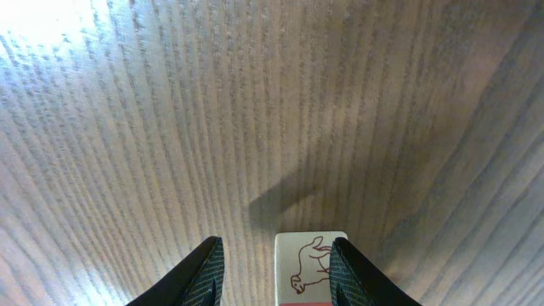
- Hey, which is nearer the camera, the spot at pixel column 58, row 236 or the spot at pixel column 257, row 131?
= spot at pixel column 257, row 131
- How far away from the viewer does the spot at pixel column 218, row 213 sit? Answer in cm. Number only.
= 10.9
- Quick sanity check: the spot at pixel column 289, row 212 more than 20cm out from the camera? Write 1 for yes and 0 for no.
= 0
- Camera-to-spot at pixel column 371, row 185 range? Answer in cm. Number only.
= 10.2
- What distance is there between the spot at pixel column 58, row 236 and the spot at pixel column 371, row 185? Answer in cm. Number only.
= 13.0
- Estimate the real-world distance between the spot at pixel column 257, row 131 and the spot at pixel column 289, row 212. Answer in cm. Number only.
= 3.8
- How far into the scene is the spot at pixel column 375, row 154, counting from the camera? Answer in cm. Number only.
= 9.5
